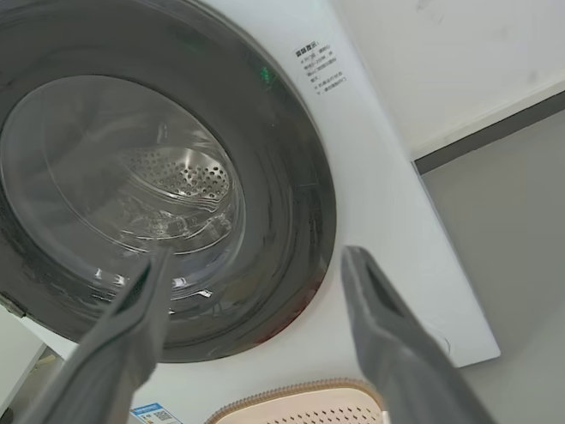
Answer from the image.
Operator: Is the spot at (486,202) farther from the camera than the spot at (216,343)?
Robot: Yes
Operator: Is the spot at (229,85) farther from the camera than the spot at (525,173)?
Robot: No
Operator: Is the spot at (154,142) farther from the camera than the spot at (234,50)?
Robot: Yes
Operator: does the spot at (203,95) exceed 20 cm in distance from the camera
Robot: Yes
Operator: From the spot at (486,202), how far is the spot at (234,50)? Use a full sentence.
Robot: The direct distance between the spot at (486,202) and the spot at (234,50) works out to 72.4 cm.
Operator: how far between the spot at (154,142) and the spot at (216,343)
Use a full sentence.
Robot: In the real scene, the spot at (154,142) and the spot at (216,343) are separated by 27.8 cm, point to point.
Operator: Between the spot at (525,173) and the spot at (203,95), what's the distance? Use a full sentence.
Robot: A string stretched from the spot at (525,173) to the spot at (203,95) would measure 76.7 cm.
